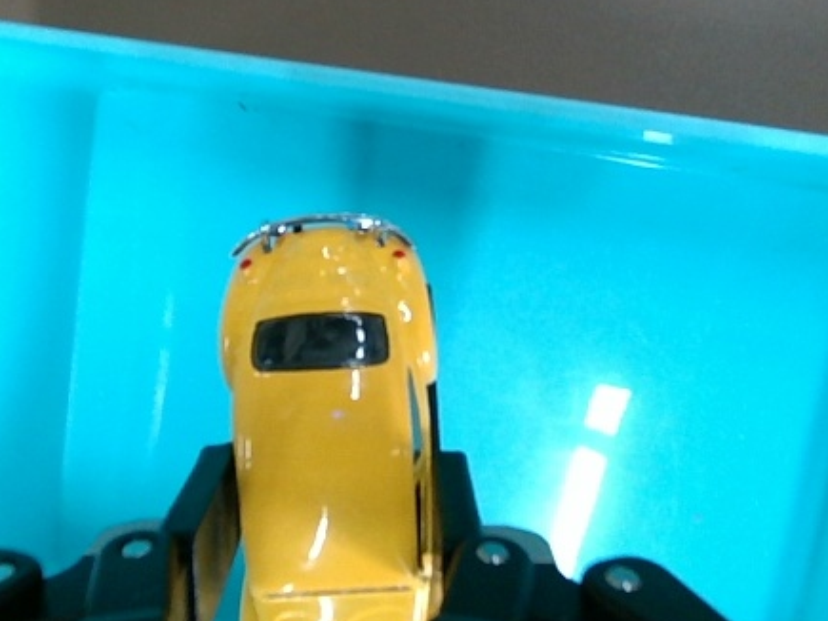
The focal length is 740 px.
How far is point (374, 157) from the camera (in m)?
0.276
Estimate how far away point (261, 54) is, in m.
0.281
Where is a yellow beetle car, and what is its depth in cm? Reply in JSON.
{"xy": [330, 353], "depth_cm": 14.3}
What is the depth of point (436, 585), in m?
0.144
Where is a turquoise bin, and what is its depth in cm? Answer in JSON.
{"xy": [714, 330], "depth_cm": 25.8}
